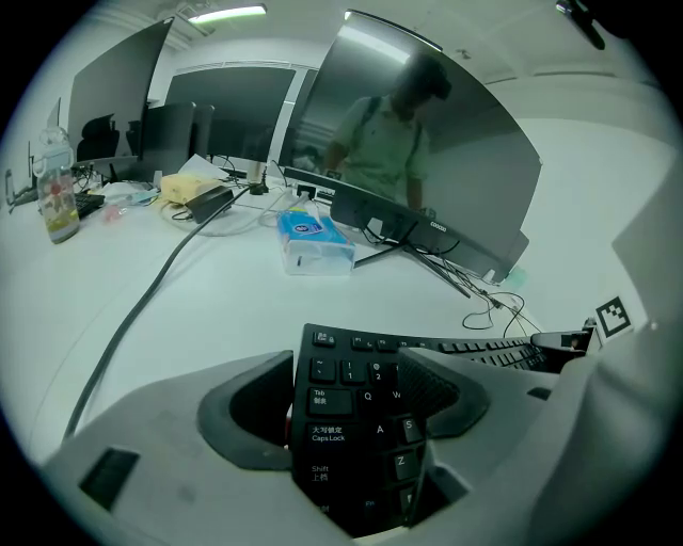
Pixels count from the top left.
If I'm looking through this camera, how far away is the blue tissue pack? Answer in a sentence. If something is missing from the image, reply "None".
The blue tissue pack sits about 7.8 in away.
What's the distance to pixel (223, 340) from the camera position? Answer in a sentence.
Pixel (223, 340) sits about 4.4 in away.
